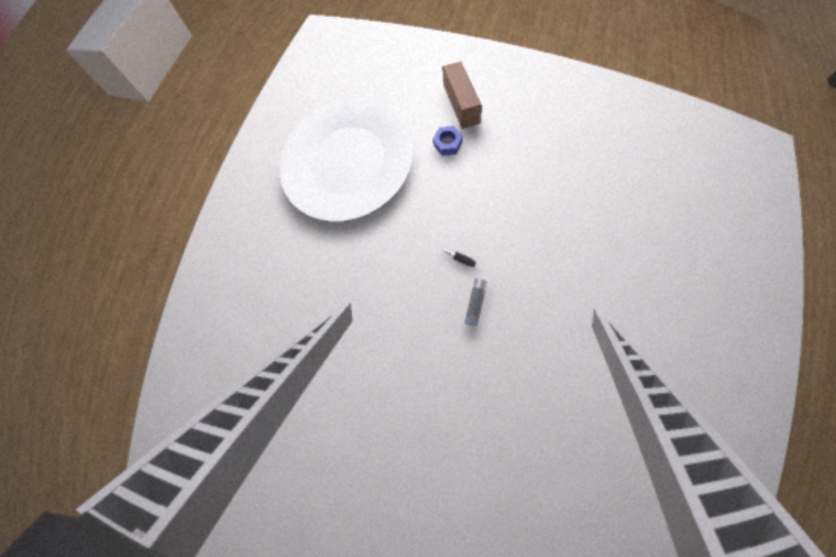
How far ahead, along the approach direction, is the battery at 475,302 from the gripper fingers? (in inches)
10.5 inches
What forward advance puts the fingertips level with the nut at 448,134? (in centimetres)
38.2 centimetres
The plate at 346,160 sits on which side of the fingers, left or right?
left
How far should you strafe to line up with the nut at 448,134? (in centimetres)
left by 5.3 centimetres
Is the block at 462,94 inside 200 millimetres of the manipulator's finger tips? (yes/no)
no
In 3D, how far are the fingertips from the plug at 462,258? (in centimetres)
30.6 centimetres
